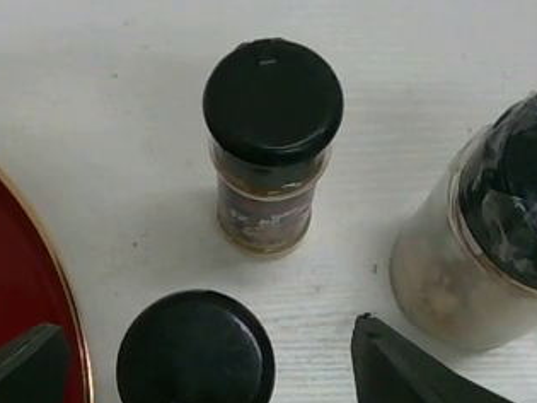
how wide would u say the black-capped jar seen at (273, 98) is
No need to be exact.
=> Maybe 3 cm.
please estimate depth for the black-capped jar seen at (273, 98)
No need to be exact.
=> 19 cm from the camera.
